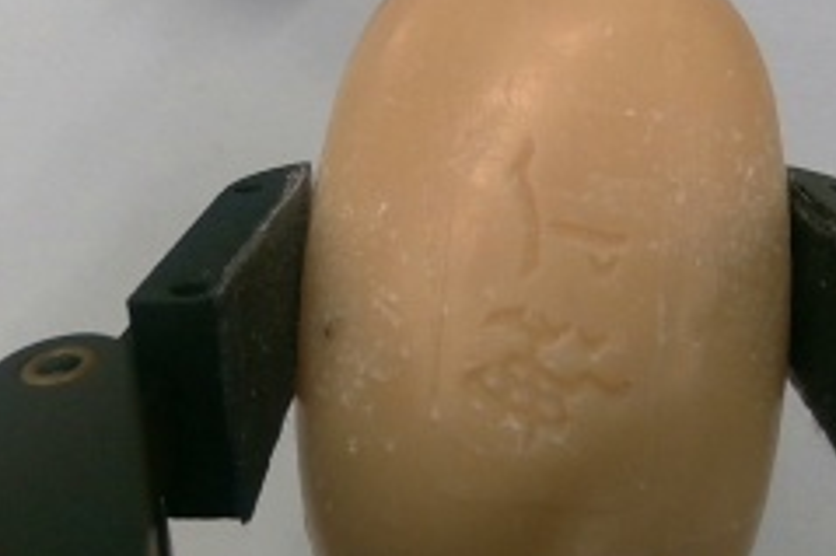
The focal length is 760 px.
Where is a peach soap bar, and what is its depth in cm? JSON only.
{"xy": [543, 333], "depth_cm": 7.5}
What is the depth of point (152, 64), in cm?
19.9
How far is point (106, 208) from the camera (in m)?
0.191
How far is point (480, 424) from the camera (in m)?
0.074
